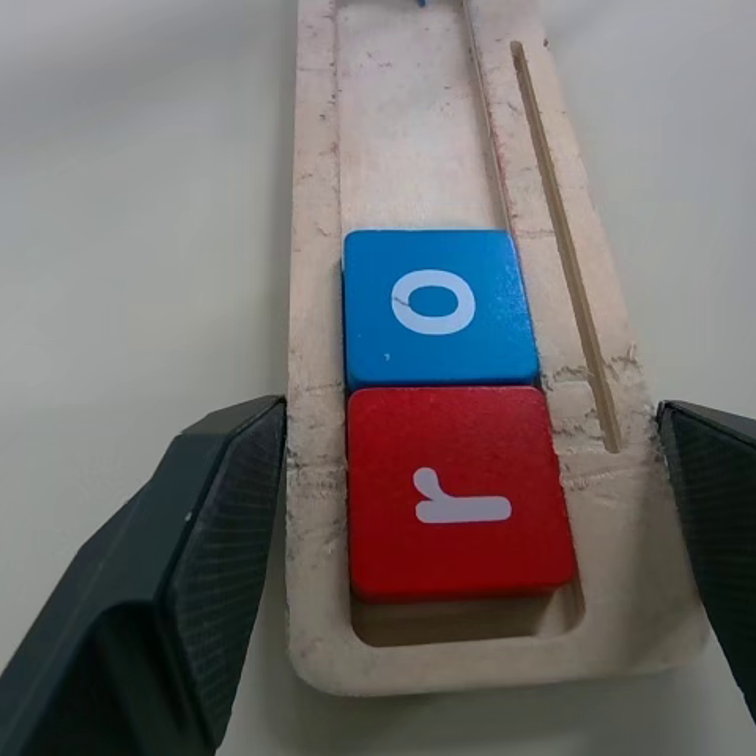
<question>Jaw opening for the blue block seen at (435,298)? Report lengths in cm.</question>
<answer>2.9 cm</answer>
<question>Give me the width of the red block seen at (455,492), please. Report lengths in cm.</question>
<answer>3.0 cm</answer>
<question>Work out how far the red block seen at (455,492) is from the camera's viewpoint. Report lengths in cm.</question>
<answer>8.7 cm</answer>
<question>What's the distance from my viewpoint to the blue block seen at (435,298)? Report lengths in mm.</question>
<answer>101 mm</answer>
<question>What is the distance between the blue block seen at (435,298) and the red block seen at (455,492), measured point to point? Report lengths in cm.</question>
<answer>3.2 cm</answer>
